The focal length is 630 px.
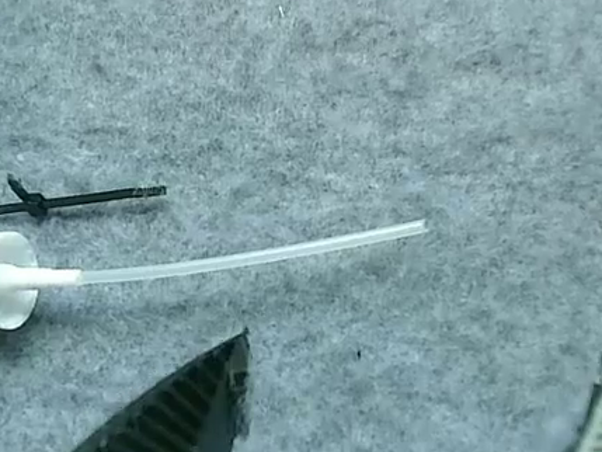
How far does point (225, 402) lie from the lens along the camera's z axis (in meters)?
0.117

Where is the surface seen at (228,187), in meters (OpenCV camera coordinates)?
(-0.018, -0.010, 0.158)

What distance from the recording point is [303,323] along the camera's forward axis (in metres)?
0.148

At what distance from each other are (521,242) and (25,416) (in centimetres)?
12.5

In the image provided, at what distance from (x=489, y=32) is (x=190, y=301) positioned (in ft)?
0.323

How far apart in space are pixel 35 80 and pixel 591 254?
0.145m

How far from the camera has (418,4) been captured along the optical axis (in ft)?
0.541

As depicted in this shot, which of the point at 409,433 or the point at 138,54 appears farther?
the point at 138,54

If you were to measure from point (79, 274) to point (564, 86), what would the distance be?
12.5cm

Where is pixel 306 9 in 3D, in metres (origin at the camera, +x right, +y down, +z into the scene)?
(0.001, -0.056, 0.167)

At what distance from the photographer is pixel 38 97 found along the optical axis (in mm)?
168

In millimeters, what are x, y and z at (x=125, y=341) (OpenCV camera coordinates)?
(-43, 28, 151)

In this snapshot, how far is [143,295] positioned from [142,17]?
7.5 centimetres

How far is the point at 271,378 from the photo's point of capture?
14.6 centimetres

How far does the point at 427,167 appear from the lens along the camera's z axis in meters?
0.155

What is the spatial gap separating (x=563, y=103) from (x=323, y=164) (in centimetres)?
5.8

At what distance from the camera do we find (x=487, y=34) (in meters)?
0.162

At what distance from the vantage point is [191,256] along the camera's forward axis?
0.154 metres

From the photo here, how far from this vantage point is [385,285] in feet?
0.488
